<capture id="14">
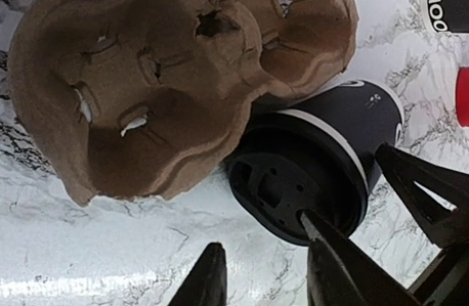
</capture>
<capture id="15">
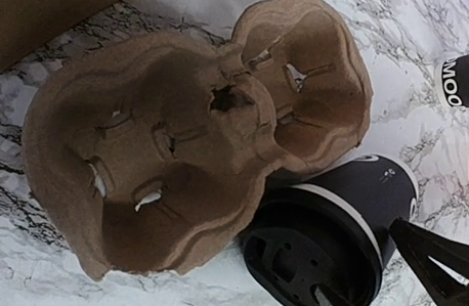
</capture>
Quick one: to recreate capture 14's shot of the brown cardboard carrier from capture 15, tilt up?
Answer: No
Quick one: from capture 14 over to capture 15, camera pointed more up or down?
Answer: Up
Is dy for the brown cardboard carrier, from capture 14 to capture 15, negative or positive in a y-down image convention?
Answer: Positive
